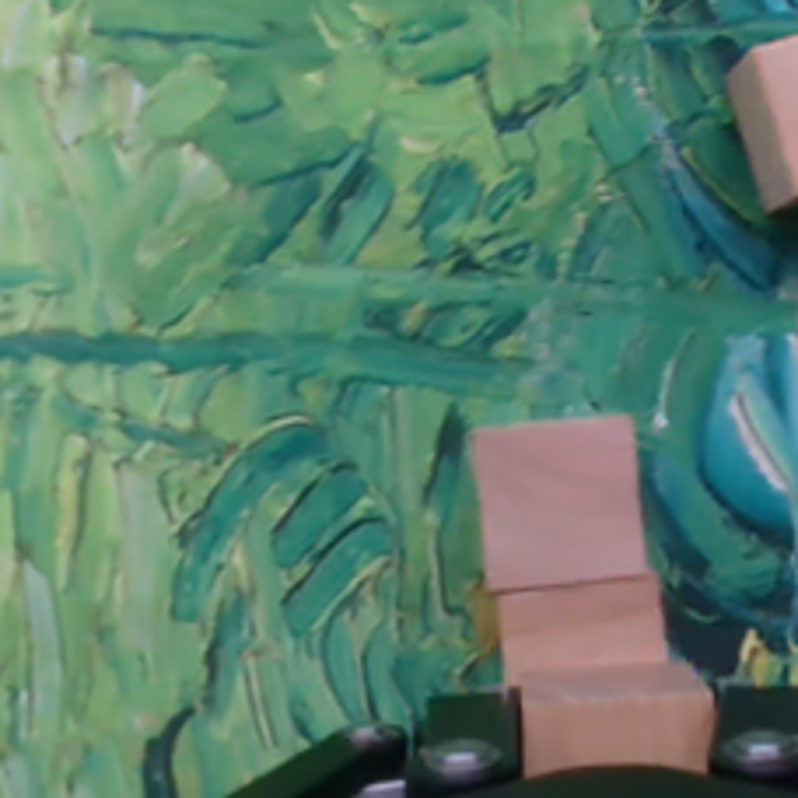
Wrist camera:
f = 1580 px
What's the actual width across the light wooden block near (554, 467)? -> 0.029 meters
